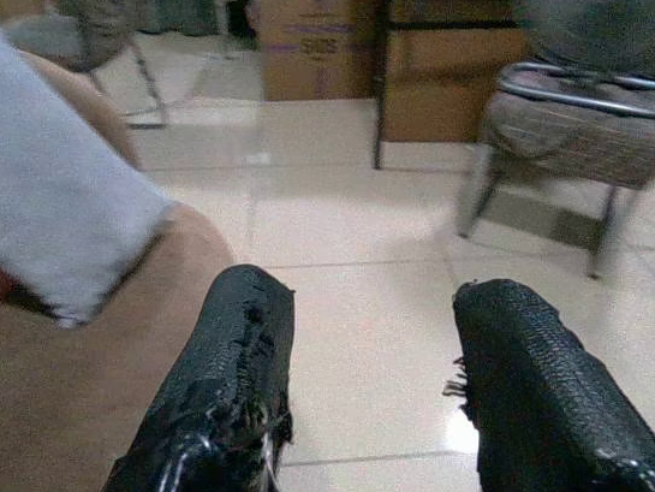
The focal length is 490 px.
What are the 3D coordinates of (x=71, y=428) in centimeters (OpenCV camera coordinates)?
(-26.5, 18.9, 51.3)

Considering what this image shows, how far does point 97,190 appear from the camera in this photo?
63.0cm

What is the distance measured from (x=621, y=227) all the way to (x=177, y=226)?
960 millimetres

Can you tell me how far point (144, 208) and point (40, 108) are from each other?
0.174 meters

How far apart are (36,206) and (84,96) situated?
0.330 metres

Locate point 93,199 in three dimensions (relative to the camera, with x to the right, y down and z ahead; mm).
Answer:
(-293, -58, 619)

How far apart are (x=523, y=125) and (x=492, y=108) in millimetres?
85

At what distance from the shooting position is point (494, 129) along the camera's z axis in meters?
1.117

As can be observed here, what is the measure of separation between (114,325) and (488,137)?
35.40 inches

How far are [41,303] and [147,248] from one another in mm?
159

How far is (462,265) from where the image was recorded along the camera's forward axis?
49.50 inches

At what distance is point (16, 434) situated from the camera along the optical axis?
50.4 cm

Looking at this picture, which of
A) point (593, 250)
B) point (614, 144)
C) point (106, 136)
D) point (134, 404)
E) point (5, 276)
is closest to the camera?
point (134, 404)

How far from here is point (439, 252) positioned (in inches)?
51.21

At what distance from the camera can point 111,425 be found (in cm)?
52.4

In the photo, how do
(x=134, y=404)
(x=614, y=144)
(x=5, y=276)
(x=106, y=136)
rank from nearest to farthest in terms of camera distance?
1. (x=134, y=404)
2. (x=5, y=276)
3. (x=106, y=136)
4. (x=614, y=144)

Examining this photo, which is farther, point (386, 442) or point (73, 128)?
point (386, 442)

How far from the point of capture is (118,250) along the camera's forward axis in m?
0.640

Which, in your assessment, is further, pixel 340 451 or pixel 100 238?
pixel 340 451

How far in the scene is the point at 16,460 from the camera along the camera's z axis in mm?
485

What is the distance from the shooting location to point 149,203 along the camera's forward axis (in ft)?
2.326

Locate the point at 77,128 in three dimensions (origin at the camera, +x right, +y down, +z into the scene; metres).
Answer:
(-0.319, -0.150, 0.634)

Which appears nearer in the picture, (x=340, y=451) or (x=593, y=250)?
(x=340, y=451)
